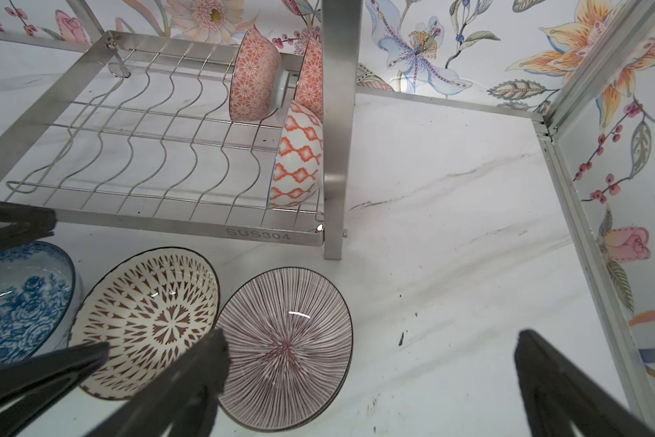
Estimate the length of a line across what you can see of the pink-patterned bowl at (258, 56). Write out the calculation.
Actual size ≈ 4.7 cm
Opposite edges: (234, 73), (275, 78)
Apparent size = √((275 − 234)² + (78 − 73)²) = 41 px
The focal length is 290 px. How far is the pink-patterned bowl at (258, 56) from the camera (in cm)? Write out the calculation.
Distance from the camera = focal length × actual size ÷ apparent size = 290 × 4.7 ÷ 41 = 33.2 cm
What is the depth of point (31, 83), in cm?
46.3
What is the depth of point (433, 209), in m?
0.412
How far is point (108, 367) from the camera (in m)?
0.248
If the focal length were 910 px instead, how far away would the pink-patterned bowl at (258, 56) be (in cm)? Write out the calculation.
Distance from the camera = focal length × actual size ÷ apparent size = 910 × 4.7 ÷ 41 = 104.3 cm
